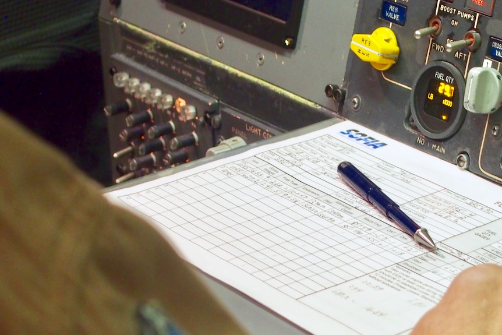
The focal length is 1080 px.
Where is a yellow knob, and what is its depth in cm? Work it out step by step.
Position in the image: (377, 48)
Edges: (350, 41), (398, 54)
Size in pixels = √((398 - 350)² + (54 - 41)²) = 50 px
Real size ≈ 5.0 cm
Distance = focal length × real size / size in pixels = 1080 × 5.0 / 50 = 108.0 cm
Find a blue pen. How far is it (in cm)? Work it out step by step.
Position in the image: (383, 203)
Edges: (339, 164), (435, 247)
Size in pixels = √((435 - 339)² + (247 - 164)²) = 127 px
Real size ≈ 11.8 cm
Distance = focal length × real size / size in pixels = 1080 × 11.8 / 127 = 100.3 cm
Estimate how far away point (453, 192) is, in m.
1.030
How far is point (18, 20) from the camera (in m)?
1.461
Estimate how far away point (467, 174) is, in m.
1.060
